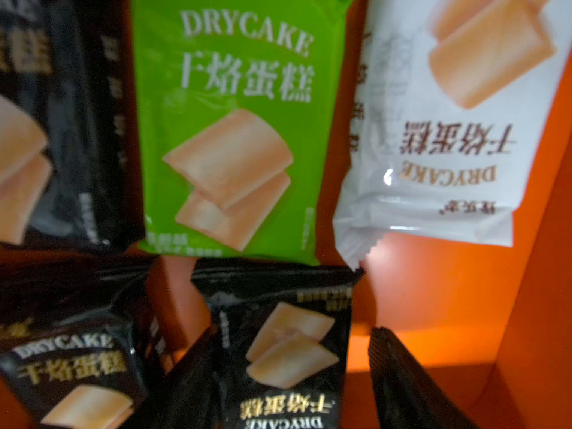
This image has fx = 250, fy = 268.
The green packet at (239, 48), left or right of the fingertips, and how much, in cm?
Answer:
My estimate is 1.3 centimetres to the left.
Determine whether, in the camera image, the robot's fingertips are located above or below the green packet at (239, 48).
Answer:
The robot's fingertips appear below the green packet at (239, 48) in the camera image.
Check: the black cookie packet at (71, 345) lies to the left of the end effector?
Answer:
Yes
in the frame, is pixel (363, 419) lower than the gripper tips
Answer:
Yes.
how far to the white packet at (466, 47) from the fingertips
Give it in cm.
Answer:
I estimate 9.8 centimetres.
